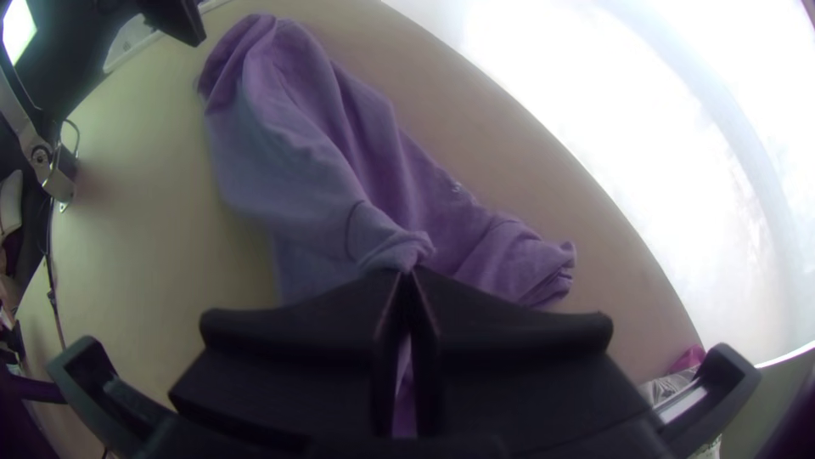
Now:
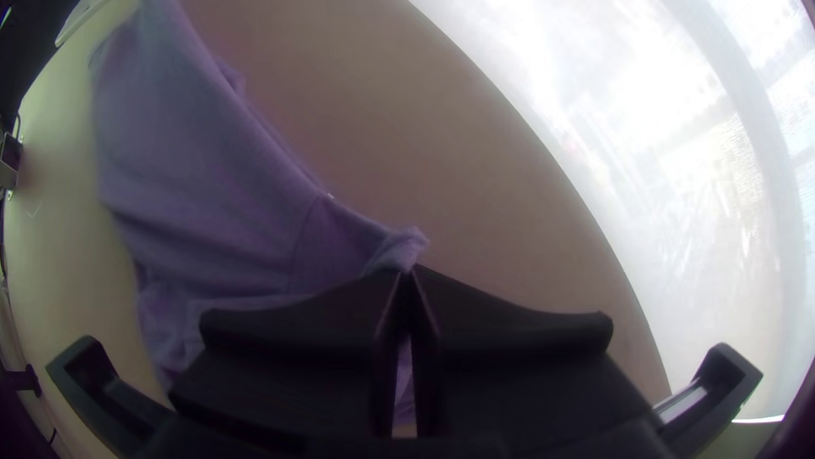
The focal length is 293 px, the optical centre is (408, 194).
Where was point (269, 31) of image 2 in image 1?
[373, 76]
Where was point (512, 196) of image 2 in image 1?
[554, 179]
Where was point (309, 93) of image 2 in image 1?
[420, 120]
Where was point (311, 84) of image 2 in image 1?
[419, 115]
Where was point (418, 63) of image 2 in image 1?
[482, 101]
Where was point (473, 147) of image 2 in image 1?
[526, 151]
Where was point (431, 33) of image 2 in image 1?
[485, 80]
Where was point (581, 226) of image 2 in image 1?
[598, 195]
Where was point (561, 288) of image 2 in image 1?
[593, 232]
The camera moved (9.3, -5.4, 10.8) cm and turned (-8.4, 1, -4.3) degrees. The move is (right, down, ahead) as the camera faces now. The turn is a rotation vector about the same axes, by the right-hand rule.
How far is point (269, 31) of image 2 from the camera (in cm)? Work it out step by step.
Match in image 1: (373, 76)
Lens distortion: too large to triangulate
Depth by eye ≈ 22.3 cm
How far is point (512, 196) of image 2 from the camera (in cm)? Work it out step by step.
Match in image 1: (554, 179)
Lens distortion: too large to triangulate
Depth by eye ≈ 20.7 cm
